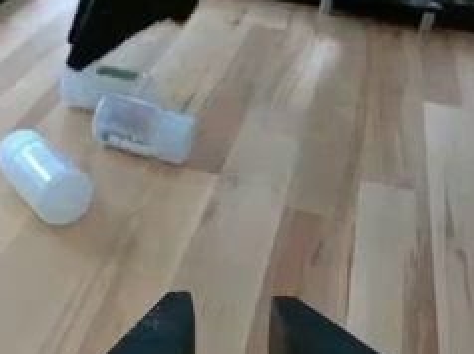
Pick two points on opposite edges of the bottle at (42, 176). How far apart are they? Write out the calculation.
Real span: about 3.3 cm
Edges: (22, 196), (63, 156)
Span in the image = sqrt((63 - 22)^2 + (196 - 156)^2) = 57 px
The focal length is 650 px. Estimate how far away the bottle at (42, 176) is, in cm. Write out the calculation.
Distance from the camera = focal length * real span / span in the image = 650 * 3.3 / 57 = 37.6 cm
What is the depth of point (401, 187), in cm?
43.3
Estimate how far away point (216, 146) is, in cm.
46.2
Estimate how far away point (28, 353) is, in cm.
29.3
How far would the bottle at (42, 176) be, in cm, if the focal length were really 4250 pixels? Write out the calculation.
Distance from the camera = focal length * real span / span in the image = 4250 * 3.3 / 57 = 246.1 cm
